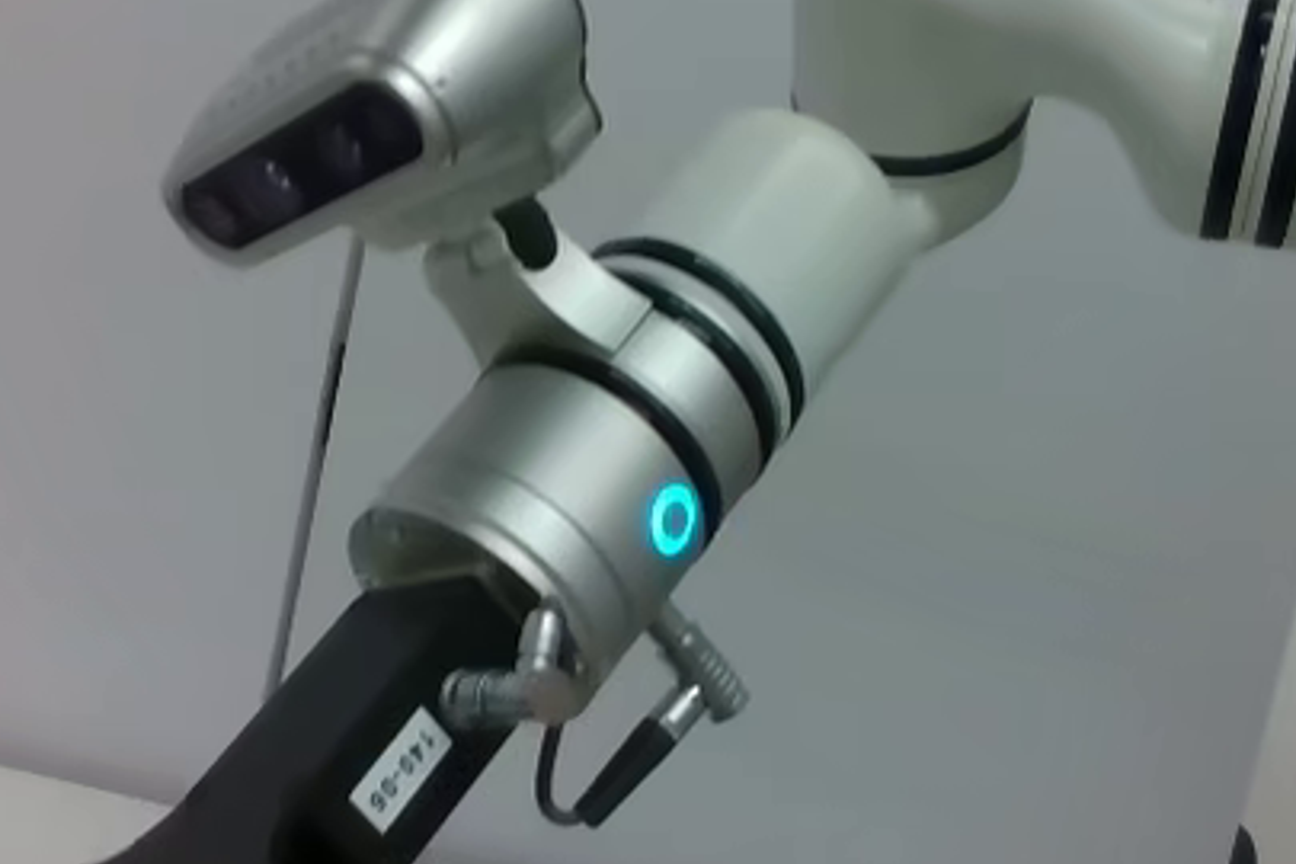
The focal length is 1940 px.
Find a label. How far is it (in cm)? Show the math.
Pixel: (392, 782)
Opposite edges: (366, 815), (438, 725)
Size in the image = √((438 - 366)² + (815 - 725)²) = 115 px
Physical size ≈ 2.4 cm
Depth = focal length × physical size / size in the image = 1940 × 2.4 / 115 = 40.5 cm
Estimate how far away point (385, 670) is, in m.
0.397
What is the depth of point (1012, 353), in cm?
75.0
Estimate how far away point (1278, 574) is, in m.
0.752
